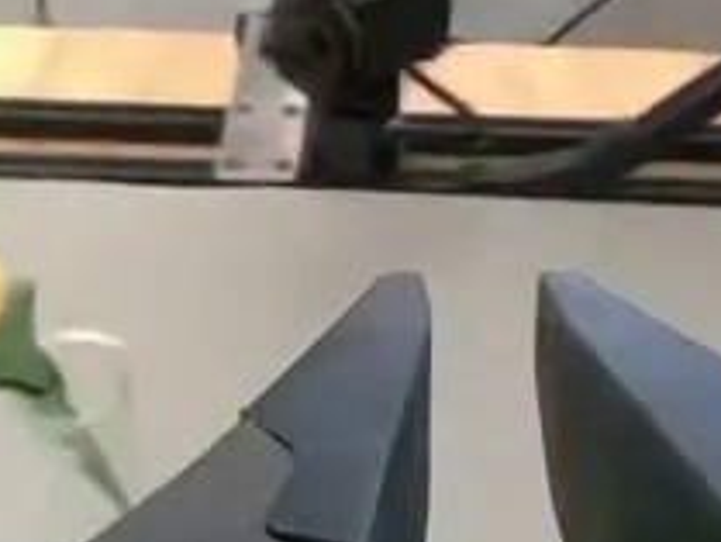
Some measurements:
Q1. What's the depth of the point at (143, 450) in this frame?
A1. About 56.3cm

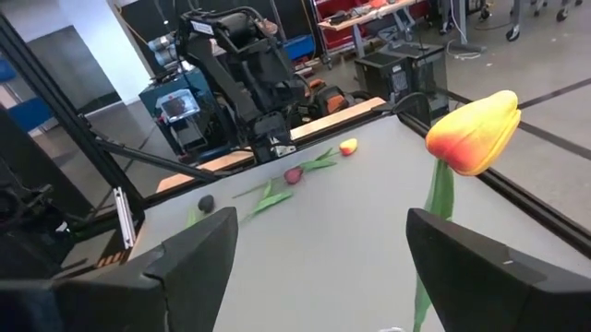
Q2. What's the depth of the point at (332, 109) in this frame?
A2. About 194.1cm

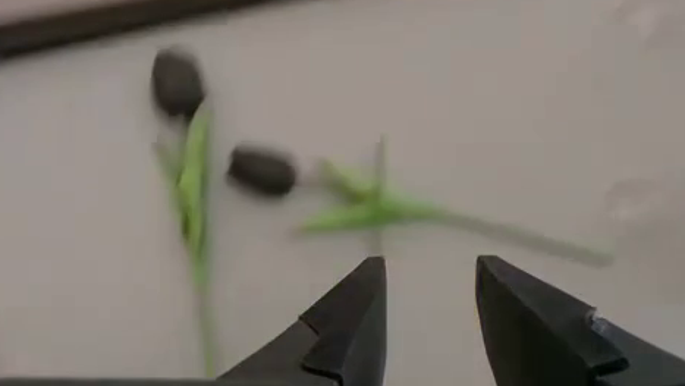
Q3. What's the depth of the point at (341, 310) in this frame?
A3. About 7.7cm

